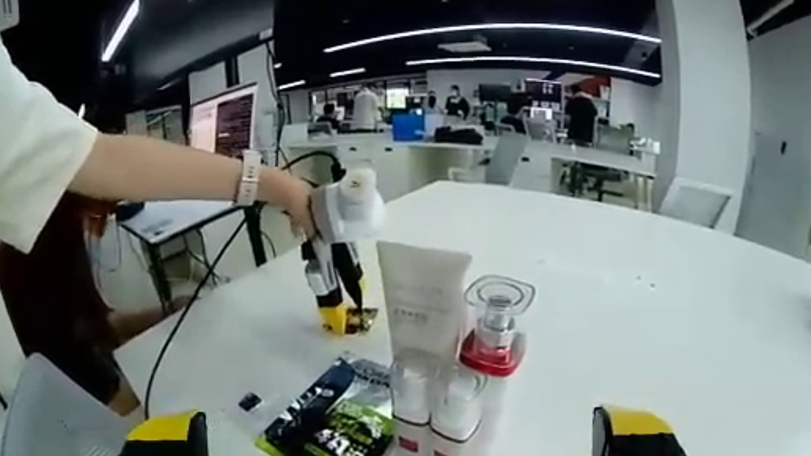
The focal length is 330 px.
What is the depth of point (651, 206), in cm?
200.4
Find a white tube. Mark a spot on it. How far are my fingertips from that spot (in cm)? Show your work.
Where the fingertips would meet: at (426, 404), depth ≈ 12.8 cm
White tube: at (423, 279), depth ≈ 20.1 cm
Ahead = object depth - fingertip depth = 20.1 - 12.8 = 7.3 cm
Right of the fingertips ≈ 0.4 cm
Down from the fingertips ≈ -4.9 cm
Straight-line distance = √(ahead² + right² + down²) = √(7.3² + 0.4² + (-4.9)²) = 8.8 cm
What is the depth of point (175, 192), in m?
0.273
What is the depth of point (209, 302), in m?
0.506
